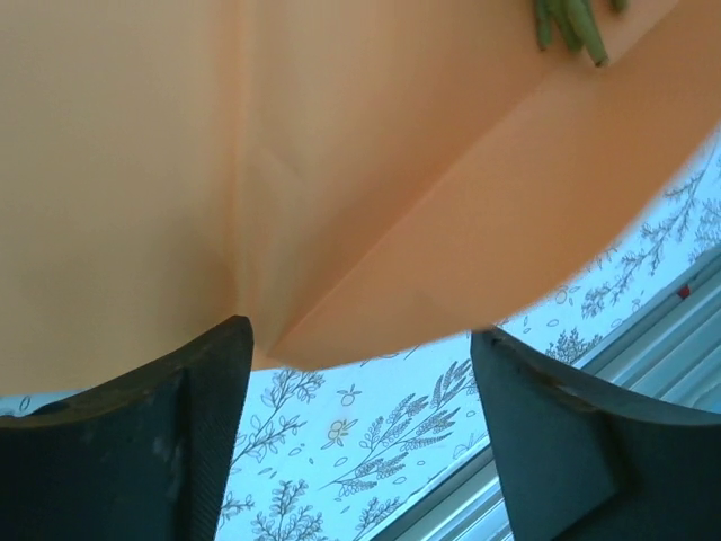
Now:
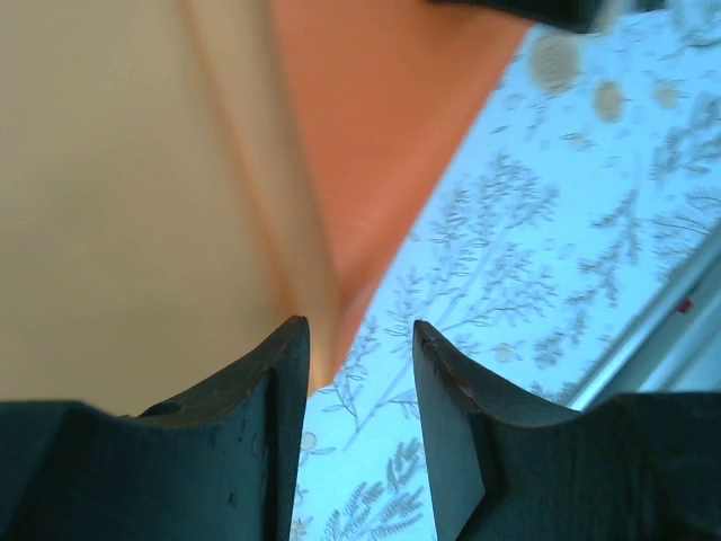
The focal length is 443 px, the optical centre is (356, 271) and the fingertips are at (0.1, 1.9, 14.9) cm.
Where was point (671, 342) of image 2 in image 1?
[676, 318]
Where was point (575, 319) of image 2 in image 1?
[622, 278]
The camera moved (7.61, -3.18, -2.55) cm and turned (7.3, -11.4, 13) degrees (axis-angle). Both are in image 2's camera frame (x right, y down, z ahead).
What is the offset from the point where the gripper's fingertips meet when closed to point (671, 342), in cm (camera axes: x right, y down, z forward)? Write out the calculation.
In image 1: (676, 318)
Lens distortion: small
Corrected for the turn = (676, 318) rotated by (-7.3, 11.4, -13) degrees = (850, 290)
Shift in x = 850 - 671 = 179 px
Pixels from centre = 850 - 356 = 494 px
Depth = (focal length * move right - pixels from centre * move ahead) / shift = (443 * 7.61 - 494 * (-2.55)) / 179 = (3371.23 - (-1259.7)) / 179 = 4630.93 / 179 = 25.9 cm
Right of the camera ~ 18.7 cm
Down from the camera ~ 4.2 cm
From the fingertips = (right, down, depth) - fingertips = (18.7, 4.2, 25.9) - (0.1, 1.9, 14.9) = (18.6, 2.3, 11.0) cm
Would closing now pinch that exact spot? no
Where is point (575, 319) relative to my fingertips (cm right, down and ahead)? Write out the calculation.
In image 1: (622, 278)
Lens distortion: small
Corrected for the turn = (622, 278) rotated by (-7.3, 11.4, -13) degrees = (761, 259)
Shift in x = 761 - 575 = 186 px
Pixels from centre = 761 - 356 = 405 px
Depth = (focal length * move right - pixels from centre * move ahead) / shift = (443 * 7.61 - 405 * (-2.55)) / 186 = (3371.23 - (-1032.75)) / 186 = 4403.98 / 186 = 23.7 cm
Right of the camera = (x - centre x) * depth / focal length = (575 - 356) * 23.7 / 443 = 11.7 cm
Down from the camera = (y - centre y) * depth / focal length = (319 - 271) * 23.7 / 443 = 2.6 cm
From the fingertips = (right, down, depth) - fingertips = (11.7, 2.6, 23.7) - (0.1, 1.9, 14.9) = (11.6, 0.7, 8.8) cm
Would closing now pinch that exact spot? no
